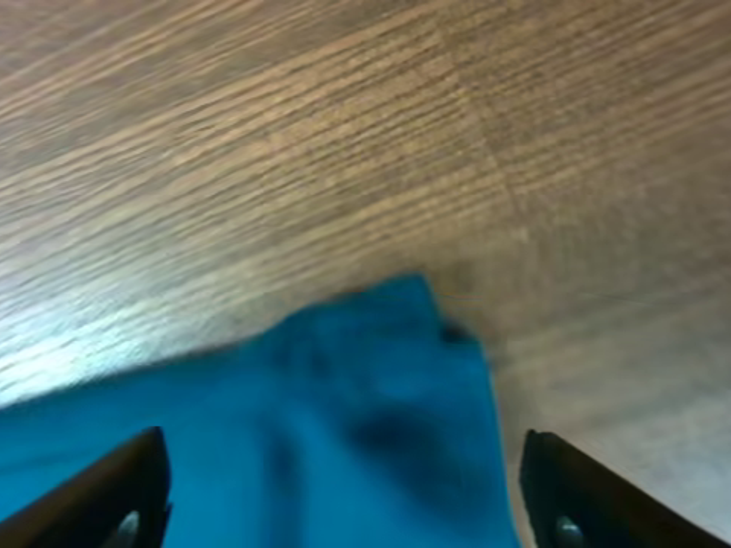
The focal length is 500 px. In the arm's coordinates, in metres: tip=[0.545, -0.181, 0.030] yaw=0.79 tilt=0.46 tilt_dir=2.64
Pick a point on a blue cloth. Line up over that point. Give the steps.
Blue cloth: at (328, 420)
Going straight down, the gripper lands at: (374, 405)
Gap right in the picture ≈ -0.012 m
Gap up in the picture ≈ -0.005 m
Picture right, in the arm's axes = (cos(yaw), sin(yaw)) = (cos(0.79), sin(0.79)) = (0.704, 0.710)
Picture up, in the arm's axes = (-sin(yaw), cos(yaw)) = (-0.710, 0.704)
Move = gap right × picture right + gap up × picture up = -0.012 × (0.704, 0.710) + (-0.005) × (-0.710, 0.704) = (-0.005, -0.012) m
Target = tip + move = (0.545, -0.181) + (-0.005, -0.012) = (0.540, -0.193) m
Distance to move = √((-0.005)² + (-0.012)²) = 0.013 m
Lined up to begin with (within 0.02 m)? 0.013 < 0.02, so yes
